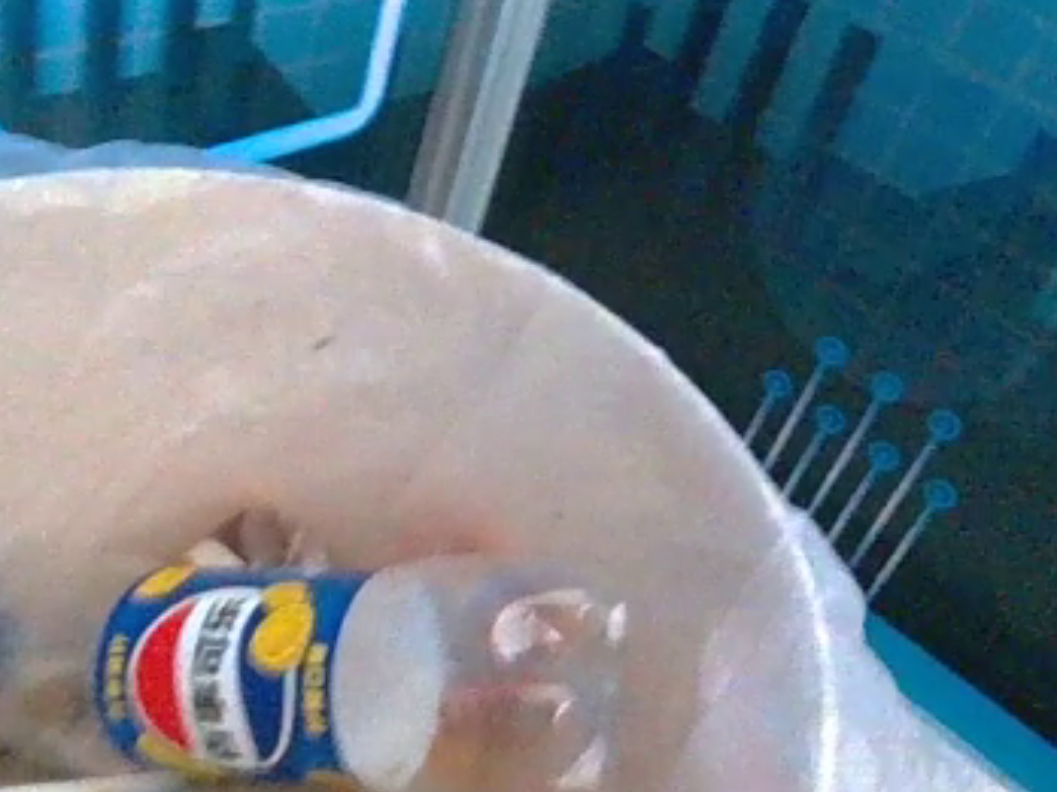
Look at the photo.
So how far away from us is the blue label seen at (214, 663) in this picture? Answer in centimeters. I'd say 30.2 cm.
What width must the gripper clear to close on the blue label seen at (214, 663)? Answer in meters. 0.052 m or so.
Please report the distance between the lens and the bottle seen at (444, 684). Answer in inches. Somewhere near 11.0 in.
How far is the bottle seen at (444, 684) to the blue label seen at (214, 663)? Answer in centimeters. That's roughly 6.3 cm.
